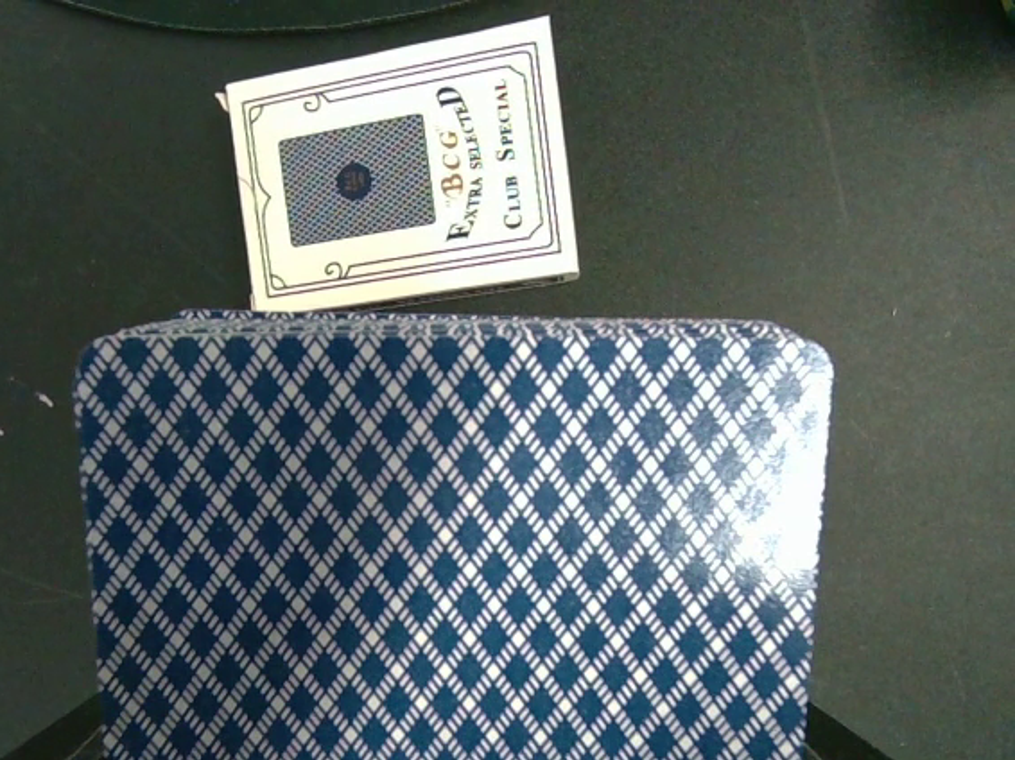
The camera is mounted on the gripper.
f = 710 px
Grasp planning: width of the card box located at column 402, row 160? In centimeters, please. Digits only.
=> 8.7
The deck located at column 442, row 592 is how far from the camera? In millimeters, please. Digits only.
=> 64
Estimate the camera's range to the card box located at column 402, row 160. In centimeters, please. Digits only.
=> 18.4
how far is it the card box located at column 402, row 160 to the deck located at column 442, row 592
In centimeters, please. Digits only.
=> 14.8
